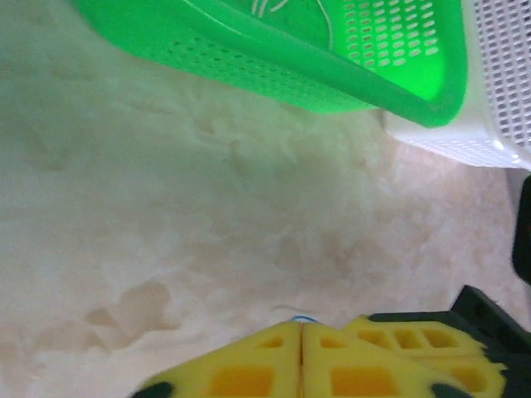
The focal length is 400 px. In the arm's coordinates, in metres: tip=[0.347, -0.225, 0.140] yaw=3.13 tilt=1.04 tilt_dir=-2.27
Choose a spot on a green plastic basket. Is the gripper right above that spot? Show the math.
Green plastic basket: pixel (396, 59)
Spot straight below the gripper: (95, 325)
Offset right in the image ≈ 0.166 m
Offset up in the image ≈ 0.189 m
Image right, in the arm's axes = (cos(yaw), sin(yaw)) = (cos(3.13), sin(3.13)) = (-1.000, 0.012)
Image up, in the arm's axes = (-sin(yaw), cos(yaw)) = (-0.012, -1.000)
Move = offset right * image right + offset up * image up = 0.166 * (-1.000, 0.012) + 0.189 * (-0.012, -1.000) = (-0.168, -0.187) m
Goal = tip + move = (0.347, -0.225) + (-0.168, -0.187) = (0.179, -0.412) m
Distance to move = sqrt((-0.168)^2 + (-0.187)^2) = 0.251 m
Lined up (within 0.02 m)? 0.251 >= 0.02, so no
